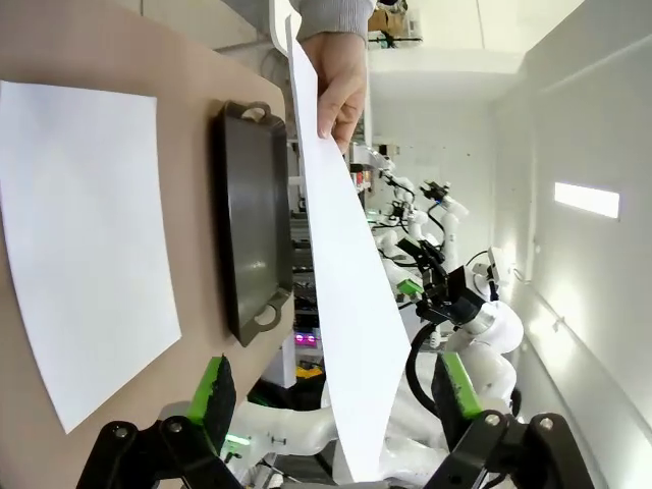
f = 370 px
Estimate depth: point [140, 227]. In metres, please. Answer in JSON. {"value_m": 0.363}
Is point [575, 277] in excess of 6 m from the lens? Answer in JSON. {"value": false}
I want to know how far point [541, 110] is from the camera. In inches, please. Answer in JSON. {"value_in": 120.7}
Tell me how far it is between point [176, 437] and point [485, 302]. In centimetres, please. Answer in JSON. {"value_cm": 60.8}
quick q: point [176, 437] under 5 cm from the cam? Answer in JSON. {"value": false}
